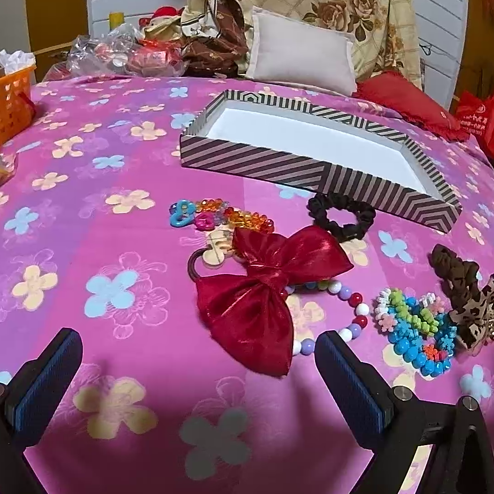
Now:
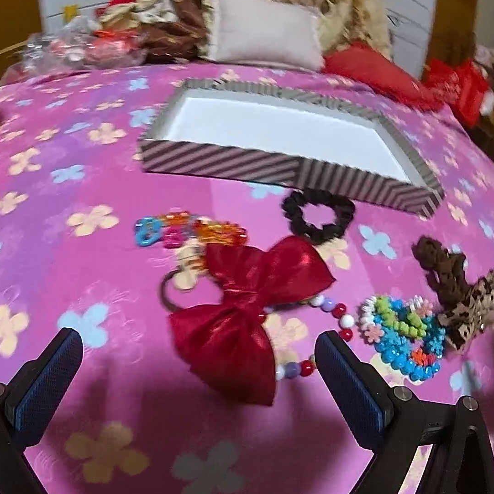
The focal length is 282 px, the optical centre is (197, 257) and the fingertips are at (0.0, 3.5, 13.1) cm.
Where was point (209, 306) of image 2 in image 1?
[234, 276]
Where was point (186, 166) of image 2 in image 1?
[222, 163]
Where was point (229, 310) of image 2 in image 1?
[252, 282]
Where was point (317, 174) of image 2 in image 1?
[342, 179]
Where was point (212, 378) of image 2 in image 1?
[231, 343]
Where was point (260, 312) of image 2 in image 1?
[281, 290]
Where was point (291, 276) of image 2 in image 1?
[312, 258]
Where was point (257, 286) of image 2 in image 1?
[280, 264]
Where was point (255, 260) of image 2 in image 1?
[279, 244]
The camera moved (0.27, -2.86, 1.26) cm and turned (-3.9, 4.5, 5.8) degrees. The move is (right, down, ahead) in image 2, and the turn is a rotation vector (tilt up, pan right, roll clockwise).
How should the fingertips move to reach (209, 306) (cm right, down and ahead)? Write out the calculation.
In image 1: (234, 276)
Lens distortion: small
Without the rotation = (234, 276) rotated by (3.9, -4.5, -5.8) degrees = (212, 254)
Shift in y = 254 − 306 = -52 px
Pixels from centre = 254 − 257 = -3 px
Depth = (focal length × move down − pixels from centre × move ahead) / shift = (282 × (-2.86) − (-3) × 1.26) / (-52) = (-806.52 − (-3.78)) / (-52) = -802.74 / (-52) = 15.4 cm
Right of the camera = (x − centre x) × depth / focal length = (209 − 197) × 15.4 / 282 = 0.7 cm
Down from the camera = (y − centre y) × depth / focal length = (306 − 257) × 15.4 / 282 = 2.7 cm
Offset = (right, down, depth) − fingertips = (0.7, 2.7, 15.4) − (0.0, 3.5, 13.1) = (0.7, -0.8, 2.3) cm
Between the fingers? no
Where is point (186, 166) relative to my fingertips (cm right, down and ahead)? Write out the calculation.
In image 1: (222, 163)
Lens distortion: small
Without the rotation = (222, 163) rotated by (3.9, -4.5, -5.8) degrees = (189, 140)
Shift in y = 140 − 166 = -26 px
Pixels from centre = 140 − 257 = -117 px
Depth = (focal length × move down − pixels from centre × move ahead) / shift = (282 × (-2.86) − (-117) × 1.26) / (-26) = (-806.52 − (-147.42)) / (-26) = -659.1 / (-26) = 25.4 cm
Right of the camera ≈ -1.0 cm
Down from the camera ≈ -8.5 cm
Offset = (right, down, depth) − fingertips = (-1.0, -8.5, 25.4) − (0.0, 3.5, 13.1) = (-1.0, -12.0, 12.3) cm
Between the fingers? no
